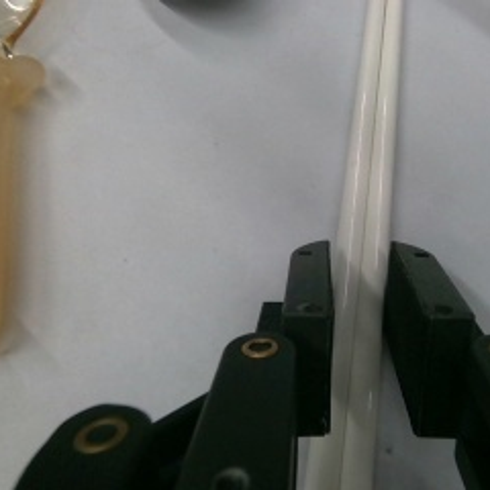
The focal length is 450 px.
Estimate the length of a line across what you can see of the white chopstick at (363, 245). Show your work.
True size ≈ 1.1 cm
Edges: (336, 243), (389, 248)
Size in the image = √((389 - 336)² + (248 - 243)²) = 53 px
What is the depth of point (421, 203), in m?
0.118
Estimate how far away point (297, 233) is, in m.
0.114
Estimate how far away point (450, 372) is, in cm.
7.1
